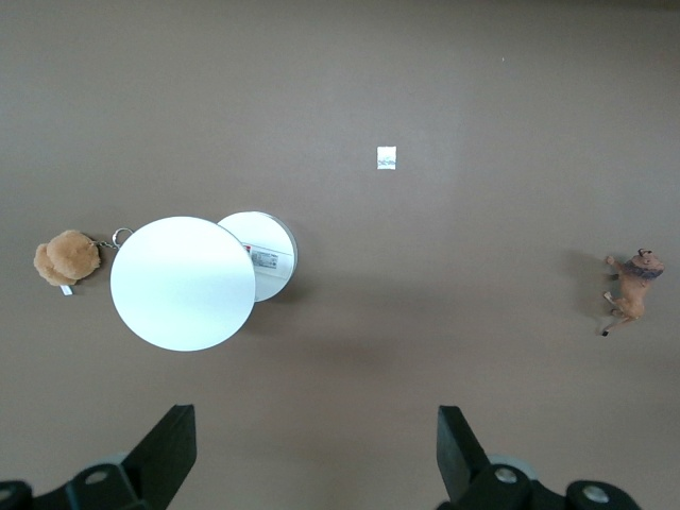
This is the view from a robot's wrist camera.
Which side of the white round stand at column 183, row 275 would you tap to send it away from the middle of the picture, left or right?
a. right
b. left
-> a
Turn this picture through a half turn: is the white round stand at column 183, row 275 then on the left or right of it?
a. left
b. right
-> b
